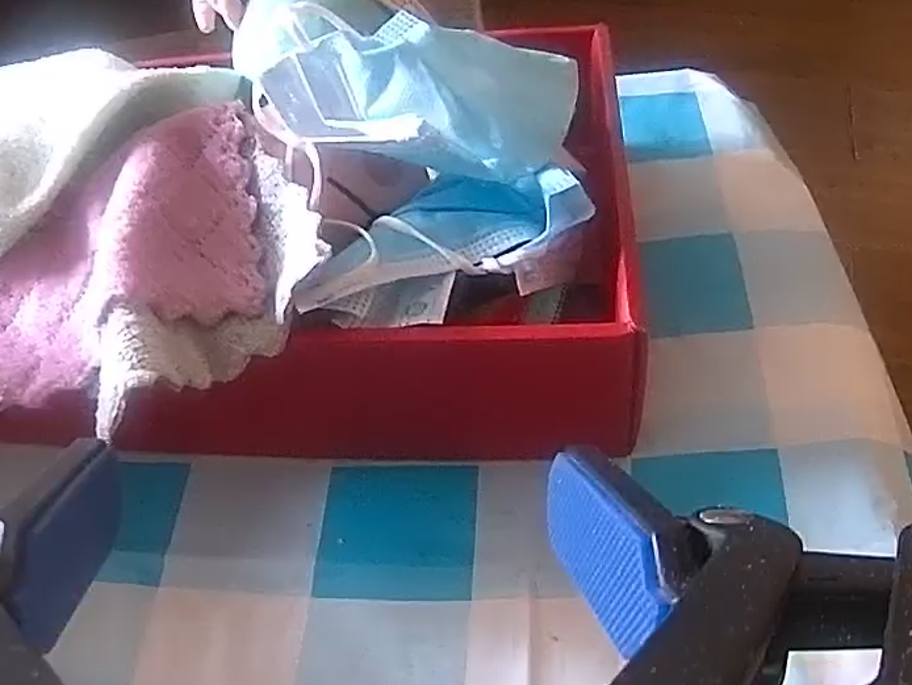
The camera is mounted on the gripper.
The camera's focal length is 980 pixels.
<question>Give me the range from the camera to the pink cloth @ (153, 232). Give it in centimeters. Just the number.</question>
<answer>32.0</answer>
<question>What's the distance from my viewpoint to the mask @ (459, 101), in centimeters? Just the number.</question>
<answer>32.8</answer>
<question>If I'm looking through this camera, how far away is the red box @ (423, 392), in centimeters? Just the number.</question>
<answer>32.0</answer>
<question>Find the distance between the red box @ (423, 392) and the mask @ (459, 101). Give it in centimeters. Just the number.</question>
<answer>9.8</answer>
